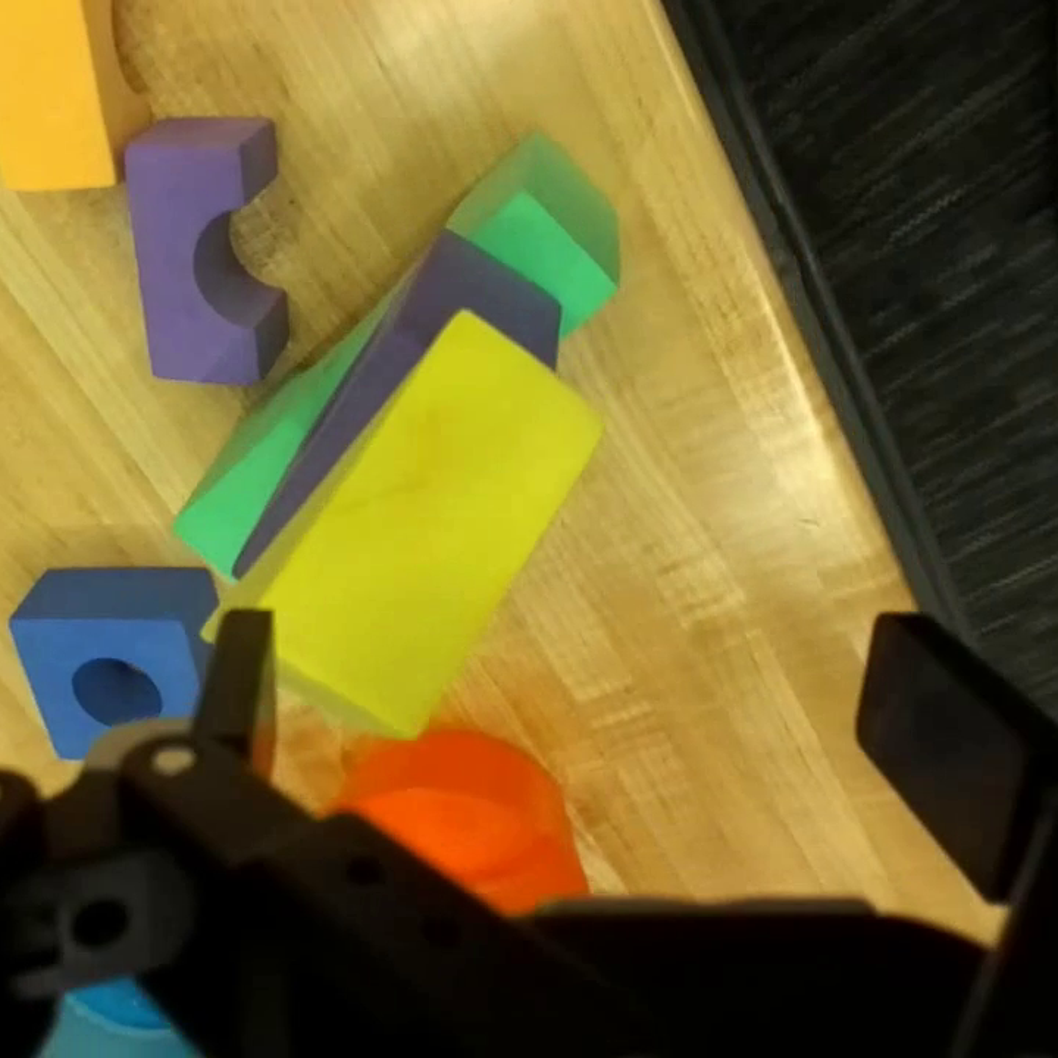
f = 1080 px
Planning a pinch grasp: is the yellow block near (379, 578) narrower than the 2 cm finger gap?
no

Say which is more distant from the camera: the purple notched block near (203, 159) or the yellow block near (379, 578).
The purple notched block, it's more distant.

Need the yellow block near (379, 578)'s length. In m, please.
I'd put the yellow block near (379, 578) at 0.076 m.

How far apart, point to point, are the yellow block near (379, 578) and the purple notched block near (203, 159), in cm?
Estimated: 17.7 cm.

